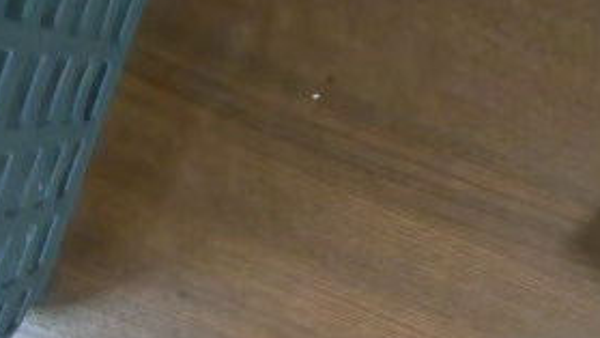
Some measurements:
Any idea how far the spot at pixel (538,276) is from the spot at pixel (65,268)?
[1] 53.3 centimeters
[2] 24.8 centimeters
2

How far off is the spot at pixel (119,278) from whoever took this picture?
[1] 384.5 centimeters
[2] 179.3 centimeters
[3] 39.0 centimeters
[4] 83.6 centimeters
3

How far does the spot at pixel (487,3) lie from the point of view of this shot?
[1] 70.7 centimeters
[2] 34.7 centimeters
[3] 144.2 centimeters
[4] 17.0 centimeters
2

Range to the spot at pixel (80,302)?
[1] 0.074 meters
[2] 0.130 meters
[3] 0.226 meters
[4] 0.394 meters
4

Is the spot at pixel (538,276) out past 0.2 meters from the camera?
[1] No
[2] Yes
2

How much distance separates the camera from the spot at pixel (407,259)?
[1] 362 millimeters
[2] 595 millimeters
1

